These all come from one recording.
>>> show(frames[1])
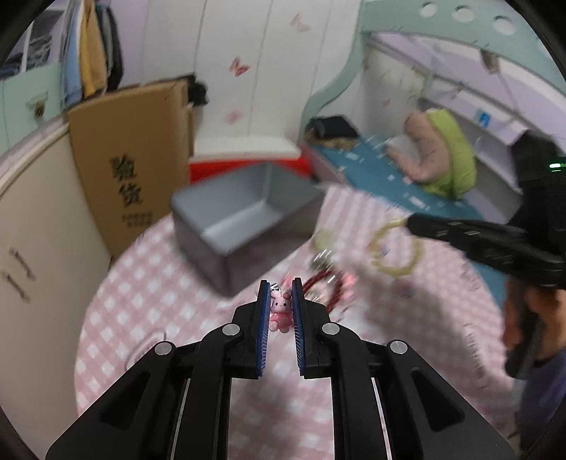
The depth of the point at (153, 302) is 18 cm.
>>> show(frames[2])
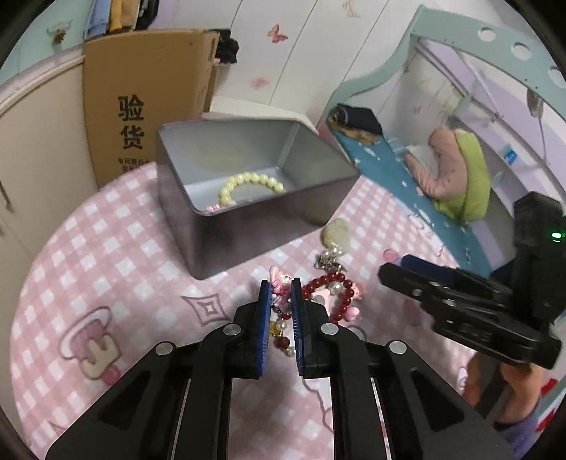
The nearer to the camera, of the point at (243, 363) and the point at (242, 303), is the point at (243, 363).
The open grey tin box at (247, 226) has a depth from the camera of 13 cm.
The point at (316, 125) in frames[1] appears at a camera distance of 129 cm.
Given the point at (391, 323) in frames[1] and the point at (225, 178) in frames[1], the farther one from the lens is the point at (225, 178) in frames[1].
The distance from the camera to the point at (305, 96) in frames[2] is 124 cm.
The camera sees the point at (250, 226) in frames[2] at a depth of 13 cm.
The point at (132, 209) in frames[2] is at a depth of 16 cm.
